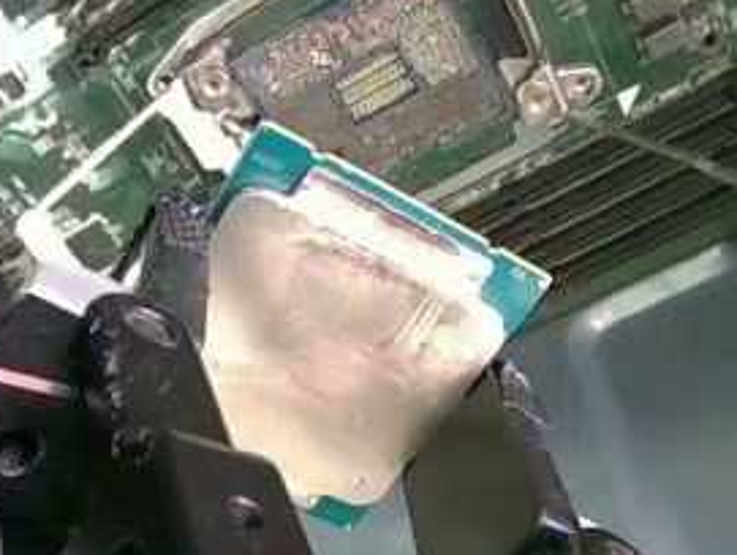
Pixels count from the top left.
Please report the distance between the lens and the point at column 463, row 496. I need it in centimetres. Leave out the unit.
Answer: 14.2
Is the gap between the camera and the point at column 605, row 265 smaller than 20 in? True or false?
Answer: True.
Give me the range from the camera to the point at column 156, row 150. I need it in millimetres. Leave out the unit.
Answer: 296
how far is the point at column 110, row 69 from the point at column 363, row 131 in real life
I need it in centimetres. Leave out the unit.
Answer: 6.8
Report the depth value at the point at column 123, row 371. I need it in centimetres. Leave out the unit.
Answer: 10.2
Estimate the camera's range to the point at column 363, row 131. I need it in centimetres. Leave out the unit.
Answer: 29.4
